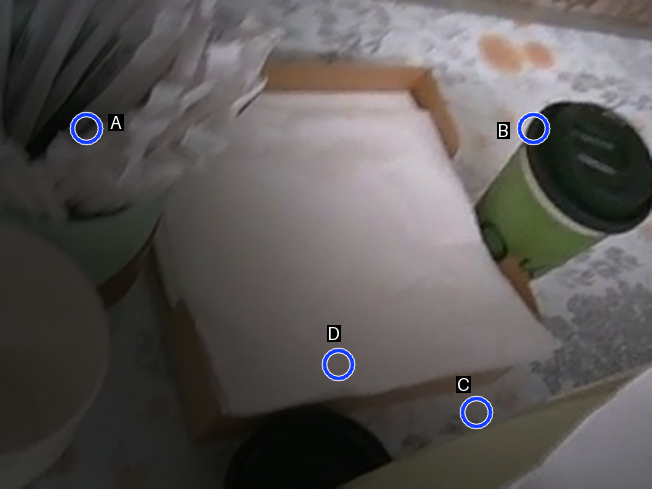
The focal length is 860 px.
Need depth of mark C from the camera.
Estimated at 0.53 metres.
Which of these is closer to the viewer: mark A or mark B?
Should be mark A.
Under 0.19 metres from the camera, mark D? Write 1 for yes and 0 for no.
0
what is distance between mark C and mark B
Roughly 0.18 metres.
